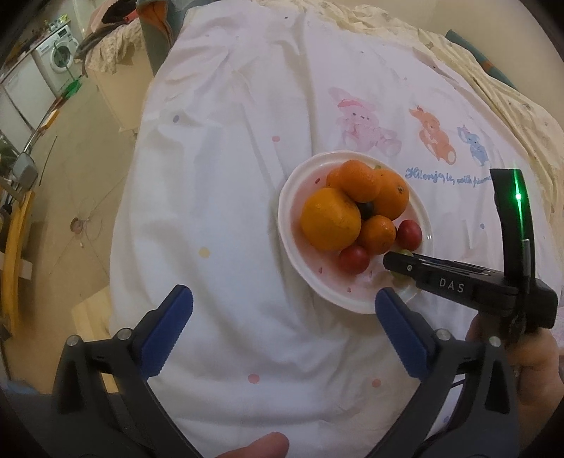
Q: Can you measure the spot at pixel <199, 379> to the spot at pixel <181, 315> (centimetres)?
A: 11.4 cm
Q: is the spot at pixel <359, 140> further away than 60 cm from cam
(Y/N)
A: N
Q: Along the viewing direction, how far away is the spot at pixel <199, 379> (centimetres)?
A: 14.9 cm
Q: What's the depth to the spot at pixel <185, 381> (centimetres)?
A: 14.5 cm
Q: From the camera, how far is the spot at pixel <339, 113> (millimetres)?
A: 304 mm
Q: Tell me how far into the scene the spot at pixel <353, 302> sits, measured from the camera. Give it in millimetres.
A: 187 mm
